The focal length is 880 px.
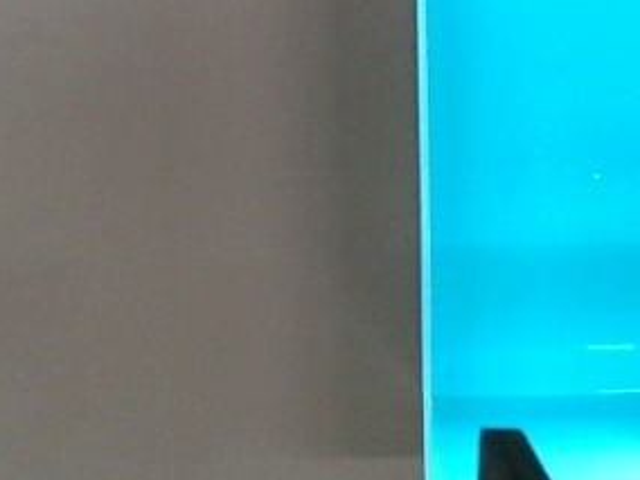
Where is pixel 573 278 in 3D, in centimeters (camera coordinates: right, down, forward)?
(16.5, 2.4, 58.4)

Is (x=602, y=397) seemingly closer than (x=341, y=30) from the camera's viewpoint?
No

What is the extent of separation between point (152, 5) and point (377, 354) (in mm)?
273

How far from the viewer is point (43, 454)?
622 mm

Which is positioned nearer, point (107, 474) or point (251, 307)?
point (251, 307)

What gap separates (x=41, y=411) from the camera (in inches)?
24.09

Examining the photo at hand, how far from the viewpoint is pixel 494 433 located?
0.149 m

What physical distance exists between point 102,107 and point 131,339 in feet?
0.521

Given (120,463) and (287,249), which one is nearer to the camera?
(287,249)

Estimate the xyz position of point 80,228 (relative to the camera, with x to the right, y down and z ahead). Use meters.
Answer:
(-0.158, -0.008, 0.571)

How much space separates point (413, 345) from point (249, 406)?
0.392ft

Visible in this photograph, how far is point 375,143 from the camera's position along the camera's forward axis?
1.817 feet

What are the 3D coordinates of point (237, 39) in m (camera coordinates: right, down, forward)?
(-0.051, -0.125, 0.533)

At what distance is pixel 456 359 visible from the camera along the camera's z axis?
603mm

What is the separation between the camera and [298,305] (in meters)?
0.588

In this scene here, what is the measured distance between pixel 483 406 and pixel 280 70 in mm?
262

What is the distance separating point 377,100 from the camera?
0.545 meters

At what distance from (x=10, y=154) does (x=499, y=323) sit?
33.9 cm

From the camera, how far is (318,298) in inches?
23.12

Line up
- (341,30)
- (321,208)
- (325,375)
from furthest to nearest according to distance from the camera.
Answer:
(325,375) > (321,208) > (341,30)

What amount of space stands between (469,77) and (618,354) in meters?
0.214

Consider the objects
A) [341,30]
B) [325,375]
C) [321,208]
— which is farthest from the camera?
[325,375]

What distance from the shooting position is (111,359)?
0.600m
